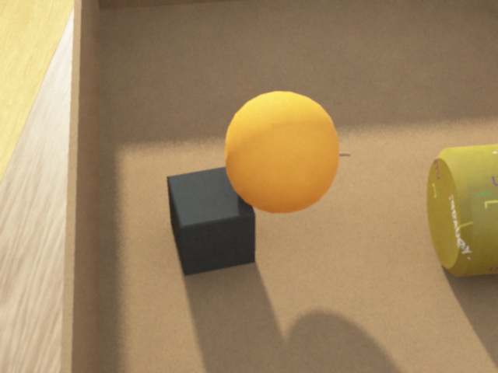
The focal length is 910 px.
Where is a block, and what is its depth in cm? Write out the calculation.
Location: (210, 221)
Endpoints: (203, 170), (222, 268)
Apparent size = √((222 − 203)² + (268 − 170)²) = 100 px
True size ≈ 7.0 cm
Depth = focal length × true size / apparent size = 910 × 7.0 / 100 = 63.7 cm
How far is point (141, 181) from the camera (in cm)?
70.7
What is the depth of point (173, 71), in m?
0.806
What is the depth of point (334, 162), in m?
0.590
